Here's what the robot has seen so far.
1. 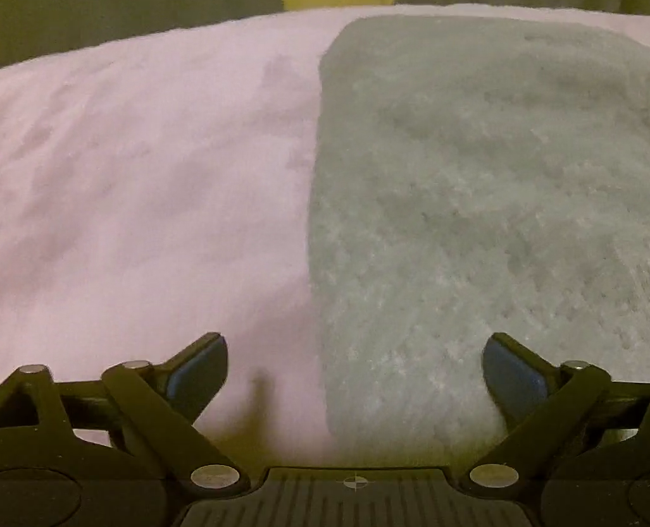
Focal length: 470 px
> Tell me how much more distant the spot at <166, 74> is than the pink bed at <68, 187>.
The spot at <166, 74> is 102 mm farther back.
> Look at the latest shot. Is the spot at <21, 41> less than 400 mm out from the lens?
nope
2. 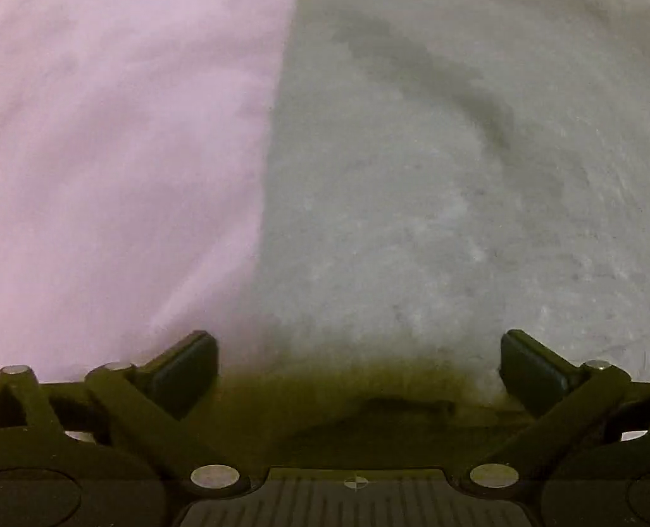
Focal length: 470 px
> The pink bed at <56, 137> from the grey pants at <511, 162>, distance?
Approximately 228 mm.
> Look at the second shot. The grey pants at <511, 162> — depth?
Its depth is about 188 mm.
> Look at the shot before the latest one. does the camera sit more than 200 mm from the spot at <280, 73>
yep
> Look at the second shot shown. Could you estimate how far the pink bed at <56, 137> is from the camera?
The pink bed at <56, 137> sits about 222 mm away.
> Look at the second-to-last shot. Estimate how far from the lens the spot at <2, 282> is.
I'd estimate 252 mm.
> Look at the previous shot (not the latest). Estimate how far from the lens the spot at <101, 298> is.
254 mm from the camera.
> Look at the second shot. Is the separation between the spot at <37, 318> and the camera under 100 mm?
nope
